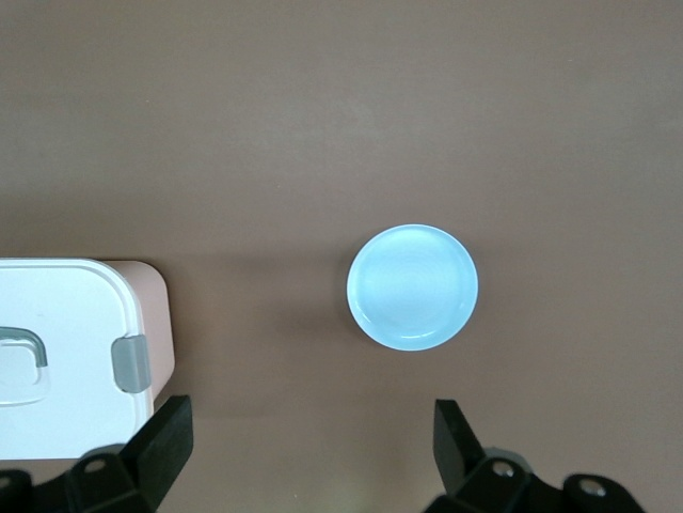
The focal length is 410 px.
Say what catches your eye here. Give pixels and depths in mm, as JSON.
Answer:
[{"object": "blue plate", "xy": [413, 285], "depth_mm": 595}, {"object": "box", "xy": [65, 341], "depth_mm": 454}]

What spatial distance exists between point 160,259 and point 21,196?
214 millimetres

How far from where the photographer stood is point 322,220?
0.586 metres

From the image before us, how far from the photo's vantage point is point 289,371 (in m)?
0.627

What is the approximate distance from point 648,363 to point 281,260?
0.572 m

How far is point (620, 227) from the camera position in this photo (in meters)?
0.582

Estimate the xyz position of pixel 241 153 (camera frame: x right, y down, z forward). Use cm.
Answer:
(-14.2, -14.5, 57.1)

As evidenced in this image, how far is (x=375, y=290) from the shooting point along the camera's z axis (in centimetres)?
59.7

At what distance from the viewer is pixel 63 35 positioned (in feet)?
1.795

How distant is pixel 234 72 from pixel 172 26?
0.326 ft

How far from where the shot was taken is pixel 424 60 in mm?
547

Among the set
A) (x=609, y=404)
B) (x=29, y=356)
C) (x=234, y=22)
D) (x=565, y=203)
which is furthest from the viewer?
(x=609, y=404)

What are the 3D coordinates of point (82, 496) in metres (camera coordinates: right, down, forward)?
(-0.062, 0.056, 0.097)

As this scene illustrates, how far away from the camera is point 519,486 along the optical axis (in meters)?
0.098

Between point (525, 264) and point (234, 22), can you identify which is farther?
point (525, 264)

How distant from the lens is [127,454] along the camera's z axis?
0.115 metres

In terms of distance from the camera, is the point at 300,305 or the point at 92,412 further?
the point at 300,305

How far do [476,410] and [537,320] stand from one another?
167mm
